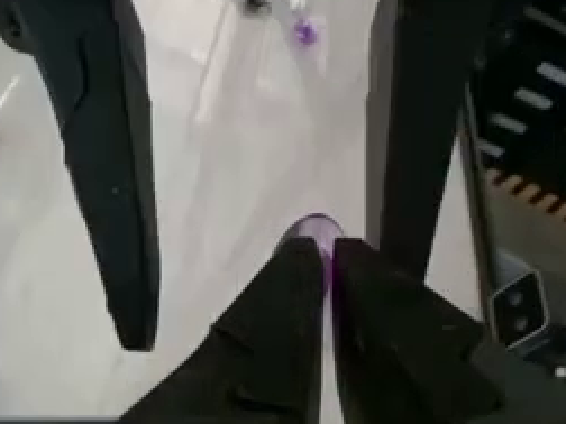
pixel (510, 151) further than 0.6 m from cam yes
Depth estimate for pixel (135, 324), please. I need it in meters. 0.115 m
Can you tell how far pixel (457, 32) is from the camera? I need it in meters. 0.118 m
i need the depth for pixel (549, 214)
I need it in meters. 2.177 m
How far from the camera would you say pixel (261, 290) is? I need it in meters. 0.087 m
